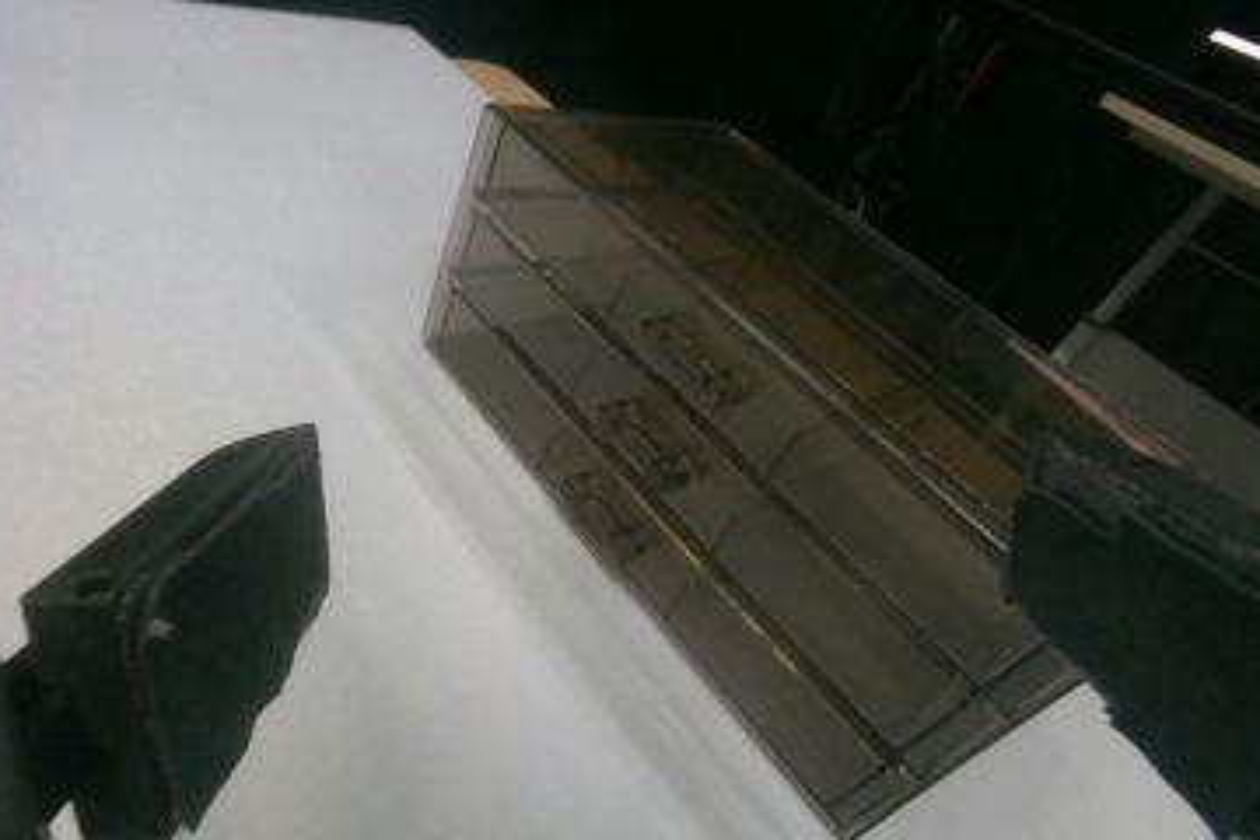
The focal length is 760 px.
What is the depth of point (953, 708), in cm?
18.5
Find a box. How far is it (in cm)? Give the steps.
Pixel: (771, 411)
Edges: (541, 110), (1052, 699)
Apparent size = √((1052 − 541)² + (699 − 110)²) = 780 px
Physical size ≈ 22.9 cm
Depth = focal length × physical size / apparent size = 760 × 22.9 / 780 = 22.3 cm
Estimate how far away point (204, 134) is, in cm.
37.8
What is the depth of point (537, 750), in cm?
20.5
